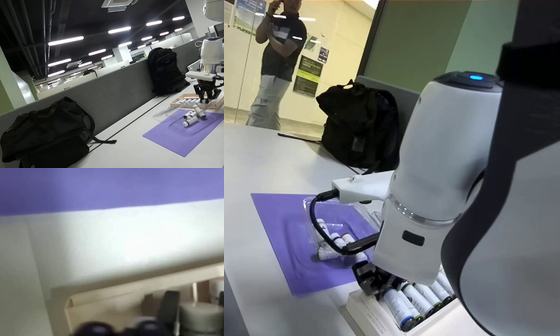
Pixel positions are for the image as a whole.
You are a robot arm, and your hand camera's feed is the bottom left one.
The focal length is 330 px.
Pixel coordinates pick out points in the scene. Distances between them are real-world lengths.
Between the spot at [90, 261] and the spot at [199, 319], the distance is 6.5 cm.
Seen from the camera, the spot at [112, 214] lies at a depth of 18.3 cm.
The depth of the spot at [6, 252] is 17.2 cm.
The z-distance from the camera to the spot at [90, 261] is 18.1 cm.
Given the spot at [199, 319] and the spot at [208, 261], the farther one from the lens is the spot at [208, 261].
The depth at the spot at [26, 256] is 17.4 cm.
